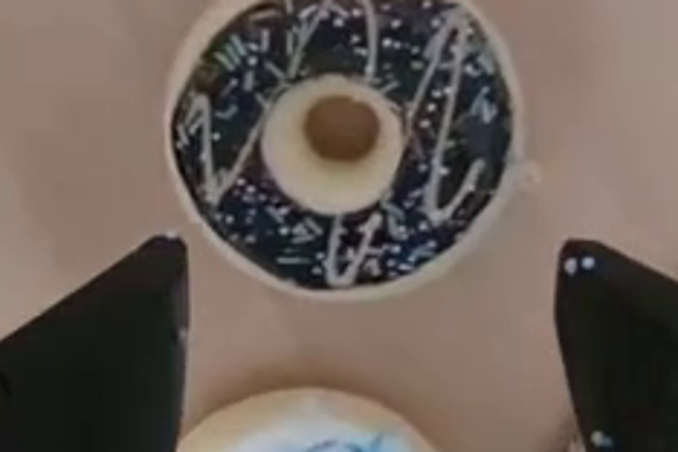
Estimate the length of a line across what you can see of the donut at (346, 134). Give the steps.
Actual size ≈ 7.9 cm
Opposite edges: (166, 124), (520, 124)
Apparent size = 520 − 166 = 354 px
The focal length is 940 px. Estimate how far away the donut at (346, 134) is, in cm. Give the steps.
Distance = focal length × actual size ÷ apparent size = 940 × 7.9 ÷ 354 = 21.0 cm
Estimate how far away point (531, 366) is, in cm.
24.8
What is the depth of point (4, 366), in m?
0.07
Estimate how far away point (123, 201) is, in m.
0.25
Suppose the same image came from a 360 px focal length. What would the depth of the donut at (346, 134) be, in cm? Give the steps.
Distance = focal length × actual size ÷ apparent size = 360 × 7.9 ÷ 354 = 8.0 cm
